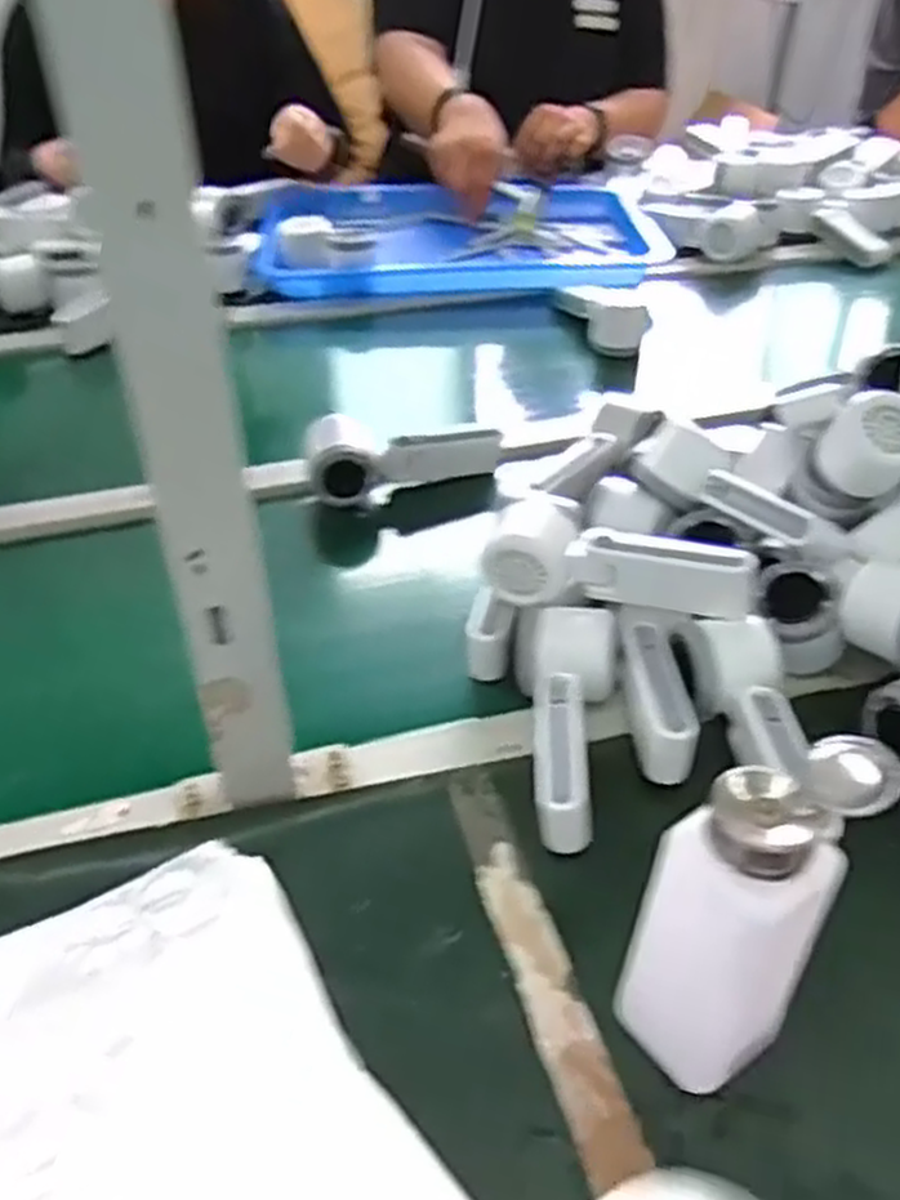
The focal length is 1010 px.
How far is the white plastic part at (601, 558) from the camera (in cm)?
64.7
